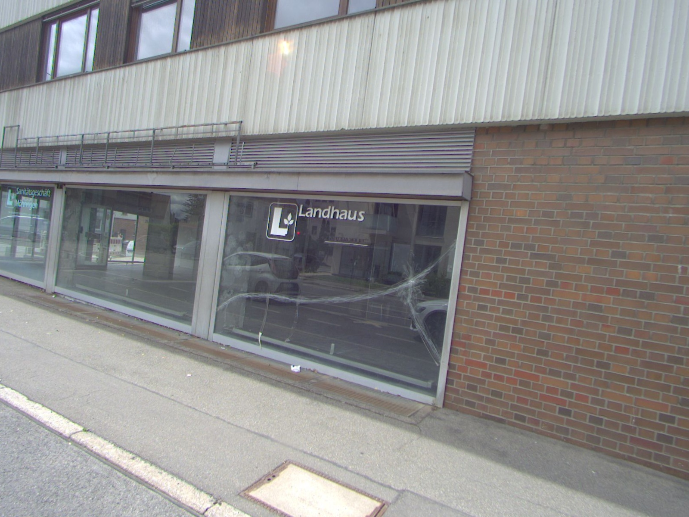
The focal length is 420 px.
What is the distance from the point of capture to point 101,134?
7996 millimetres

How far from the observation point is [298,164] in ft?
19.2

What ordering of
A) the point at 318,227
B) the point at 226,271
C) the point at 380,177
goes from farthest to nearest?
the point at 318,227
the point at 226,271
the point at 380,177

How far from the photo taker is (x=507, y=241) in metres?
4.54

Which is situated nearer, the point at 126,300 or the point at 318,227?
the point at 126,300

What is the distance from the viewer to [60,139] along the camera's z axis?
8.79 metres

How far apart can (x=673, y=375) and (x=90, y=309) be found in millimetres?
8812

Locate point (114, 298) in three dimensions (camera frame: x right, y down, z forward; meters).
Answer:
(-4.51, 0.75, 8.07)

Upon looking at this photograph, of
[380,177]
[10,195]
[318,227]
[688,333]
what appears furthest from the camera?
[318,227]

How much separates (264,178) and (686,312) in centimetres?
468

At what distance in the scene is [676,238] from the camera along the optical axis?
3.88 meters

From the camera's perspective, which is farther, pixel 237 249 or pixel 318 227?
pixel 318 227

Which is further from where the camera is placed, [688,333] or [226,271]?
[226,271]

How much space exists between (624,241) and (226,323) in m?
5.30

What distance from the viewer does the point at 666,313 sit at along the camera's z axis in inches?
152

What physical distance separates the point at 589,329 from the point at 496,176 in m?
1.71

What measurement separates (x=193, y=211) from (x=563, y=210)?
11909 millimetres

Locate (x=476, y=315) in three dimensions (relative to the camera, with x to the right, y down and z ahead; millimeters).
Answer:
(1398, 591, 4618)

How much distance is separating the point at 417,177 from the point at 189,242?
18100mm

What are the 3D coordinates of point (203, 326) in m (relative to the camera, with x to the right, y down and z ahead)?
(-2.23, 1.03, 6.57)

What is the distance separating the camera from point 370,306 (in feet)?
36.1

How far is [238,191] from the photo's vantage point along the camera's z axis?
20.8ft

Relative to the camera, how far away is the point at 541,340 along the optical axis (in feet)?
14.2
